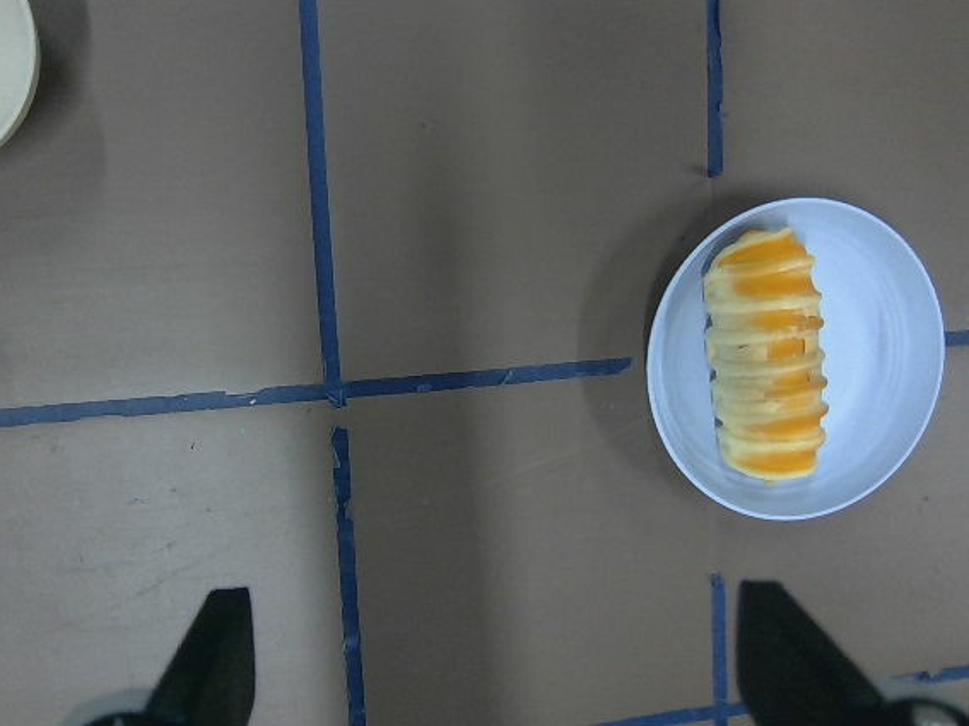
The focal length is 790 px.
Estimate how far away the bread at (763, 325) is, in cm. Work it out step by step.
Physical size ≈ 14.8 cm
Edges: (758, 231), (772, 480)
Size in pixels = √((772 − 758)² + (480 − 231)²) = 249 px
Distance from the camera = focal length × physical size / size in pixels = 790 × 14.8 / 249 = 47.0 cm
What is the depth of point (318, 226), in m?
0.459
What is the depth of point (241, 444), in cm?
46.5
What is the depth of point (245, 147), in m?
0.448
